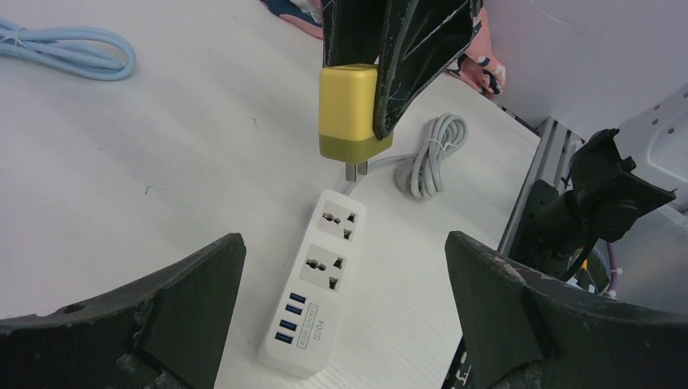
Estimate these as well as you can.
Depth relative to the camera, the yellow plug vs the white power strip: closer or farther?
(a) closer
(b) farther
(a) closer
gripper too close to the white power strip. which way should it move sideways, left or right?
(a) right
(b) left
(a) right
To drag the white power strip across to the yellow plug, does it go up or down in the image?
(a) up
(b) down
(a) up
